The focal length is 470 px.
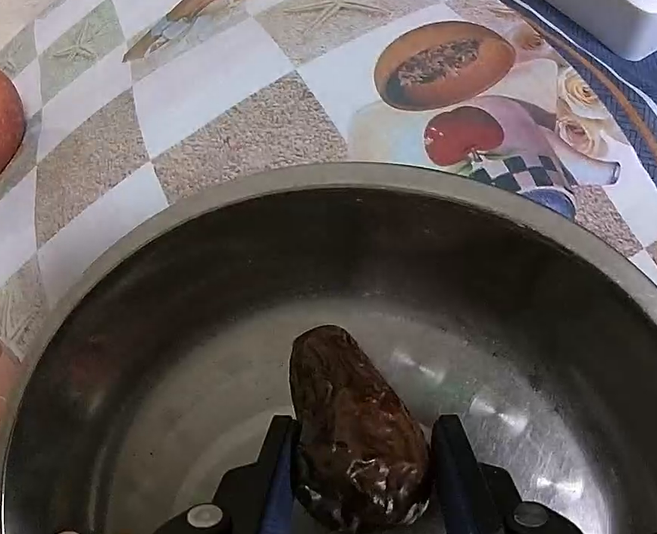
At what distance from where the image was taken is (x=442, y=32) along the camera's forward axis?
6.14 inches

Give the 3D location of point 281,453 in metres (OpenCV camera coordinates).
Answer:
(-0.011, 0.041, 0.097)

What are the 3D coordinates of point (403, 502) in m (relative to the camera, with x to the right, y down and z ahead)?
(0.016, 0.052, 0.092)

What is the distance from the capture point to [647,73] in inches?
5.64

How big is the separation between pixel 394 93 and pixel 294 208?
0.199 feet

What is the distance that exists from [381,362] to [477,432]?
3.4 centimetres

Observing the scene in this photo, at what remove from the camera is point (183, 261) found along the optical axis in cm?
13.3

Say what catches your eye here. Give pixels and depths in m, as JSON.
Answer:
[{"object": "dark brown avocado", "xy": [355, 434], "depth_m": 0.100}]

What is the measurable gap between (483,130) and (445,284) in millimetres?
56

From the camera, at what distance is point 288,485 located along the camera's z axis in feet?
0.317

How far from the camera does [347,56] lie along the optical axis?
6.40 inches

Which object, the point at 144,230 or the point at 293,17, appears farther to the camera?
the point at 293,17

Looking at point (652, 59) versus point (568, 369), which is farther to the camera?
point (652, 59)

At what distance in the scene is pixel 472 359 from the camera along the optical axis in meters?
0.124

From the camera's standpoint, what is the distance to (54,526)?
0.126 metres

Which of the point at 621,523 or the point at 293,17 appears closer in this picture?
the point at 621,523

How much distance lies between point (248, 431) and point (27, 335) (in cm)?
10.8

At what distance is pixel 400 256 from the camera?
0.125m
